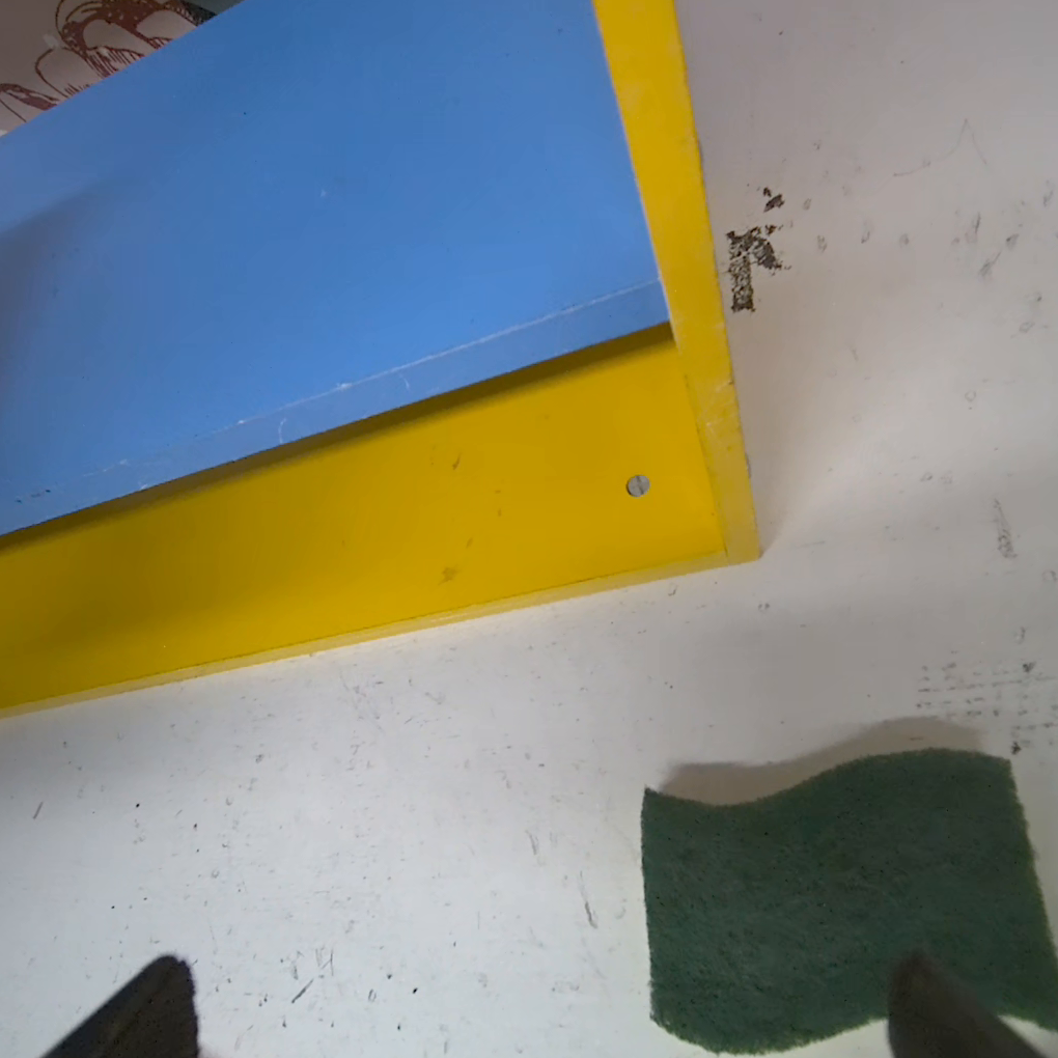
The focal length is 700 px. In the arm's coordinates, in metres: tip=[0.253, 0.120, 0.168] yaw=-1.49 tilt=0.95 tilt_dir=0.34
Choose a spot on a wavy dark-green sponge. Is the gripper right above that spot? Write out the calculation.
Wavy dark-green sponge: pixel (832, 894)
Going straight down, the gripper lands at: (693, 961)
Offset right in the picture ≈ 0.042 m
Offset up in the picture ≈ 0.016 m
Picture right, in the arm's axes = (cos(yaw), sin(yaw)) = (cos(-1.49), sin(-1.49)) = (0.081, -0.997)
Picture up, in the arm's axes = (-sin(yaw), cos(yaw)) = (0.997, 0.081)
Move = offset right · picture right + offset up · picture up = 0.042 · (0.081, -0.997) + 0.016 · (0.997, 0.081) = (0.019, -0.041) m
New position = tip + move = (0.253, 0.120) + (0.019, -0.041) = (0.272, 0.079) m
Length of the move = √(0.019² + (-0.041)²) = 0.045 m
Lined up (within 0.02 m)? 0.045 ≥ 0.02, so no
